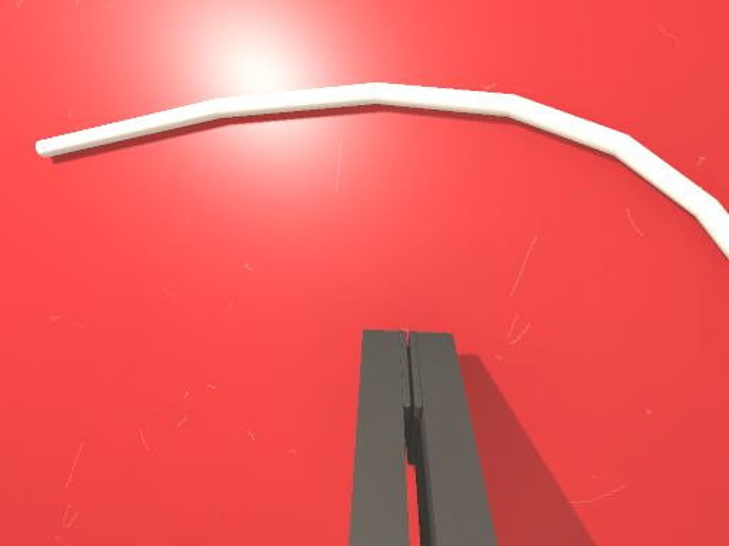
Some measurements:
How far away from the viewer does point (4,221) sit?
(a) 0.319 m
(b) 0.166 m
b
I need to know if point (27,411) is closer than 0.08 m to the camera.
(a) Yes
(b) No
b
